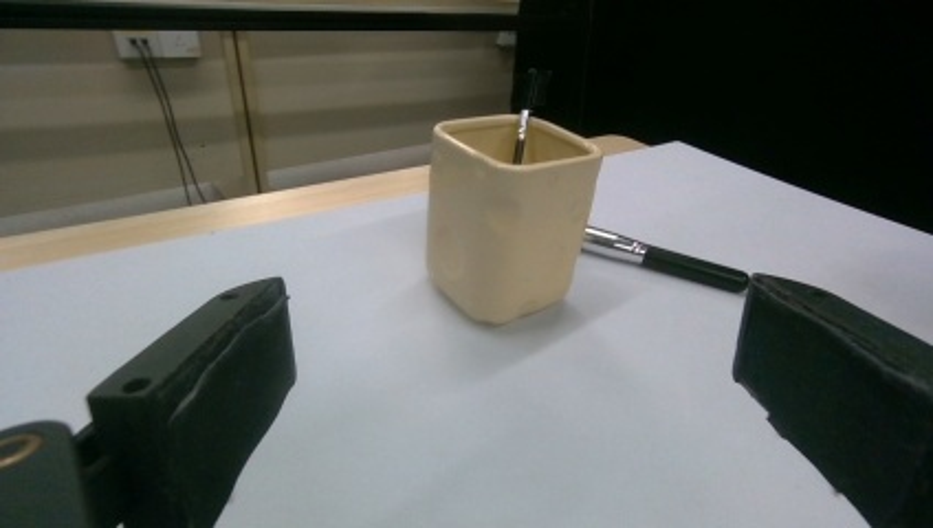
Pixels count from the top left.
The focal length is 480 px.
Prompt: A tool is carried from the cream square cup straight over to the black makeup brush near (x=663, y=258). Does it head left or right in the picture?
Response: right

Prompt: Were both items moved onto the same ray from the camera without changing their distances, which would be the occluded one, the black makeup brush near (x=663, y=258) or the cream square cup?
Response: the black makeup brush

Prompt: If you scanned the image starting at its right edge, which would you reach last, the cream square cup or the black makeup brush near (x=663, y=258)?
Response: the cream square cup

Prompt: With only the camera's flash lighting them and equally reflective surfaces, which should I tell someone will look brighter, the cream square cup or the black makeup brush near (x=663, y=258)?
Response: the cream square cup

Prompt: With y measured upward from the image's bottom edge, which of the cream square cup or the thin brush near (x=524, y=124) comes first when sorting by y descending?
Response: the thin brush

